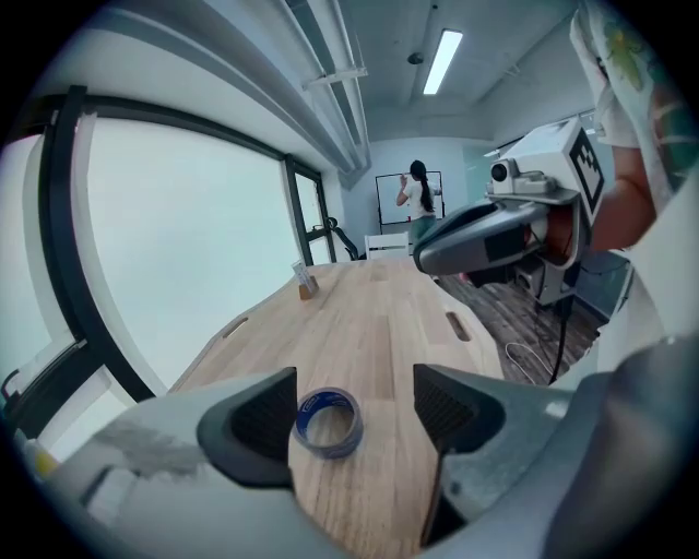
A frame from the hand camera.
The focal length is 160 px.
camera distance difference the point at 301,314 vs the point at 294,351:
15.2 cm
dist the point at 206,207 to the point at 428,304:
111.7 cm
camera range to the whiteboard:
262.3 cm
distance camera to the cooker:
cooker not visible
